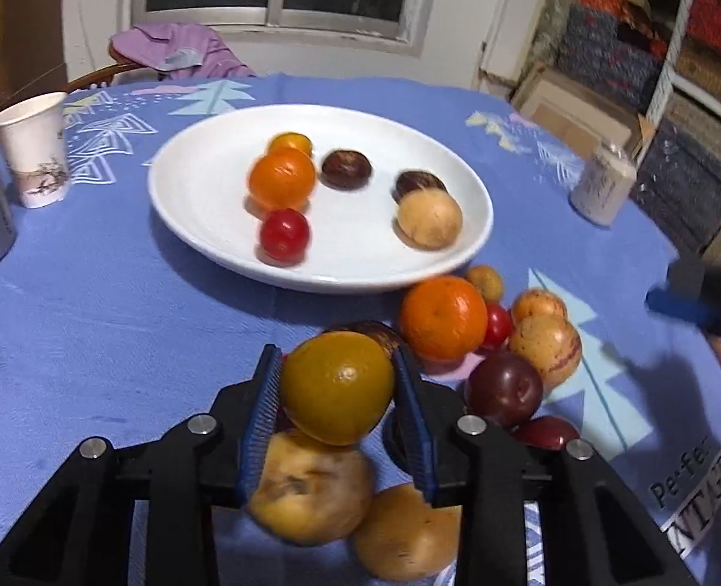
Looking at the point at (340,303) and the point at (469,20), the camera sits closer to the point at (340,303).
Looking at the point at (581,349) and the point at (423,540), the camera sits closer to the point at (423,540).
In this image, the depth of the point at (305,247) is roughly 0.21m.
